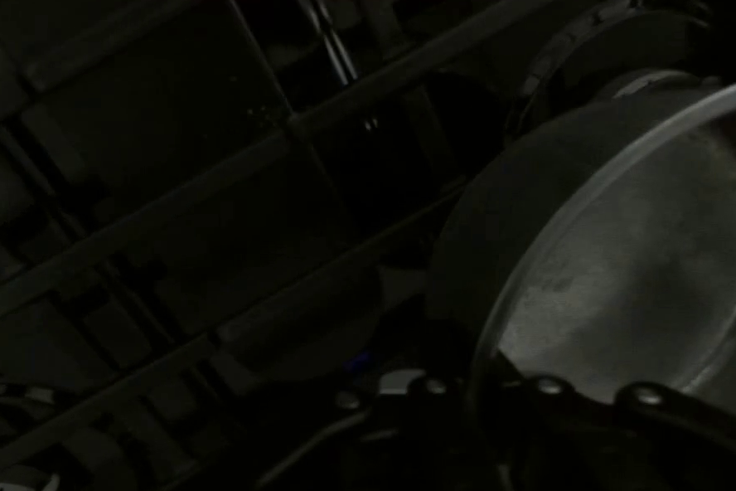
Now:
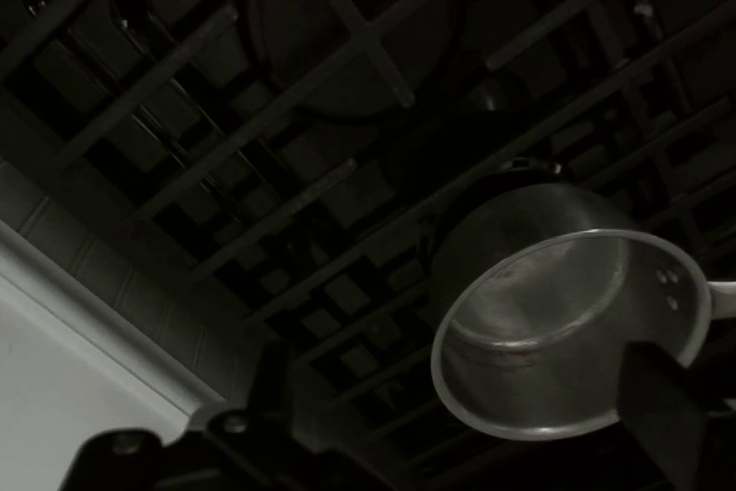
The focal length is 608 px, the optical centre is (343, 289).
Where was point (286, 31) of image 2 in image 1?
out of view
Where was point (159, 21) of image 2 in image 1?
out of view
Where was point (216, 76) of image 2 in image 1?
out of view
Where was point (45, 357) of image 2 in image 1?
out of view
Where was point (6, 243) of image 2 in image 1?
out of view
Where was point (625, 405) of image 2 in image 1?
on the gripper
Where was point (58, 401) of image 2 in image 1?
out of view
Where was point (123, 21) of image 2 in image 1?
out of view
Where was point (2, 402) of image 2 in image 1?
out of view
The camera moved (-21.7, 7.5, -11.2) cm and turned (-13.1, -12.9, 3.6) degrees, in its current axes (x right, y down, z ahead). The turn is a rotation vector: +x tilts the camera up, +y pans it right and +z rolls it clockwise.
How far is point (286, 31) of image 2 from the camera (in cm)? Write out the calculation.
In image 1: out of view, so can't triangulate
Depth ≈ 32.7 cm
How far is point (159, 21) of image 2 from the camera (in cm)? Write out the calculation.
In image 1: out of view, so can't triangulate
Depth ≈ 32.9 cm
